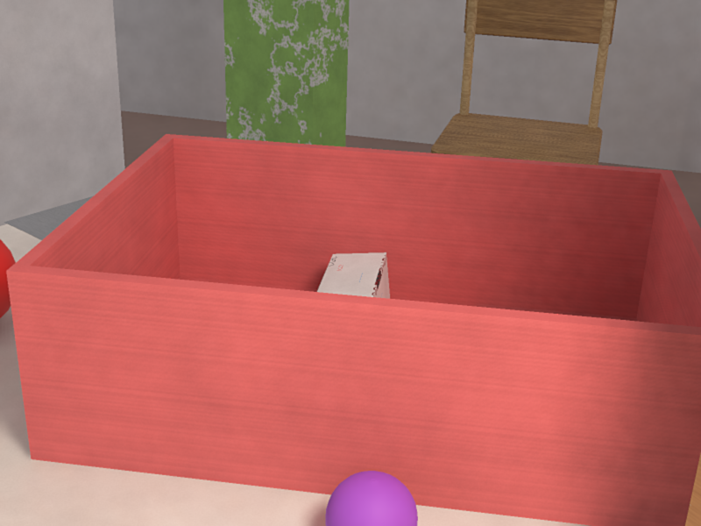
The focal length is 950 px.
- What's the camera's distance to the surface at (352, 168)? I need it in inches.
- Depth: 28.2 inches.
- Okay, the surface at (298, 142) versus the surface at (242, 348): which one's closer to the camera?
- The surface at (242, 348) is closer.
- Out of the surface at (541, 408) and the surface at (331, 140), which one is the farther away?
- The surface at (331, 140) sits farther back.
